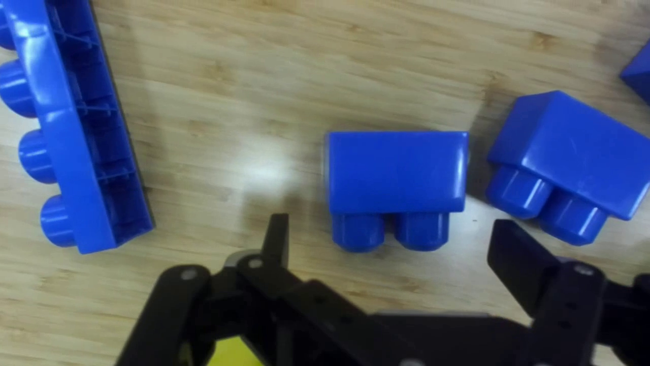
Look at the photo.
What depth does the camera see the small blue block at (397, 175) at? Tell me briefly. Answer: Maybe 16.2 cm.
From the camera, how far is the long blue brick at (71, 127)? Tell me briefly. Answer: About 16.2 cm.
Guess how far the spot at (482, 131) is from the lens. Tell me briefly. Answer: That's 20.1 cm.
